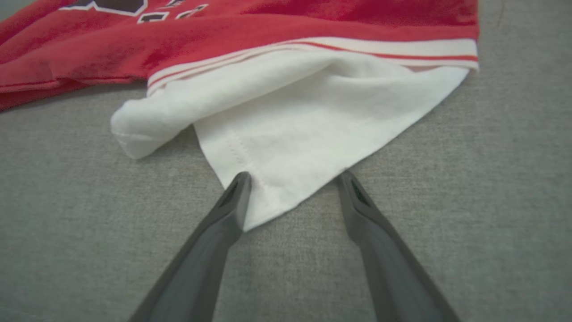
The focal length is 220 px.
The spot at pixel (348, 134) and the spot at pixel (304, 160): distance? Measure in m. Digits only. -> 0.024
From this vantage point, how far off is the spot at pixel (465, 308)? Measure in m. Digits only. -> 0.073
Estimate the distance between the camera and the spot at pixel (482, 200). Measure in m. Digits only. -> 0.083
